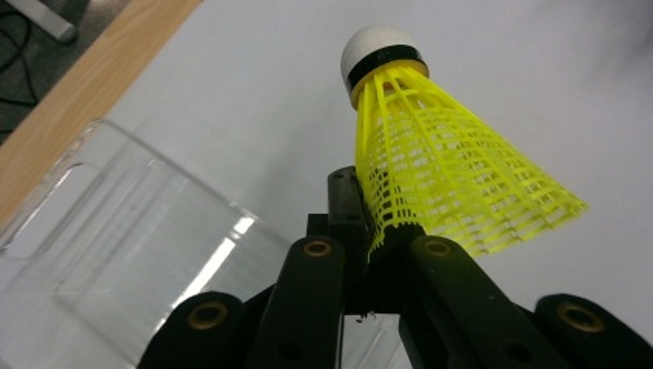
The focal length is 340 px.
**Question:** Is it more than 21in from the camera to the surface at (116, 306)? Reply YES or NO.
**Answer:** NO

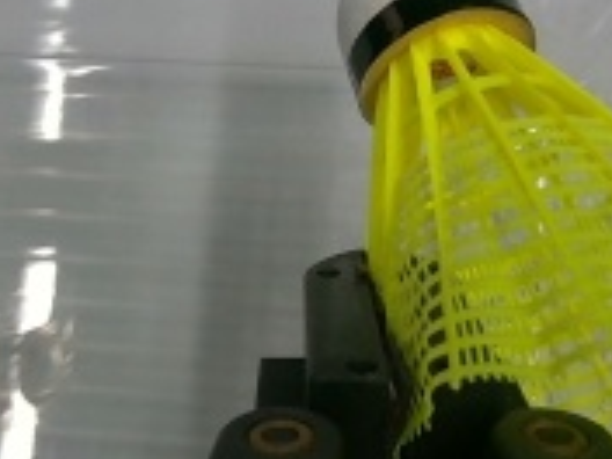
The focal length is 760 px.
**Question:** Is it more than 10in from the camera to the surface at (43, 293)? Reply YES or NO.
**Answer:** NO

